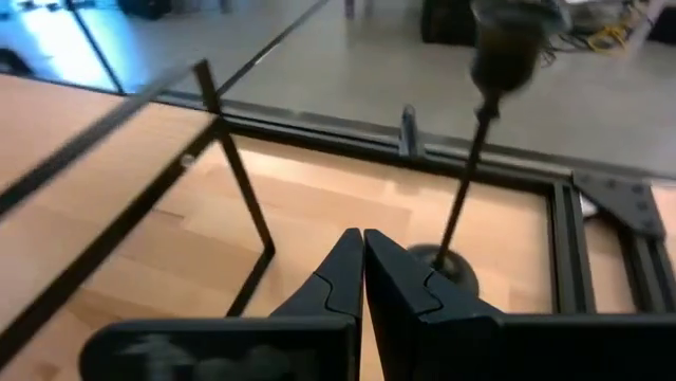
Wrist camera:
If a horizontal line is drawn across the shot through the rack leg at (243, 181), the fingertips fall below it.
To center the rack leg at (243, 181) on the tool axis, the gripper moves 75mm left and 23mm down.
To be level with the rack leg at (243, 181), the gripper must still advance 129mm.
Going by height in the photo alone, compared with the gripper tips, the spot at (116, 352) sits lower.
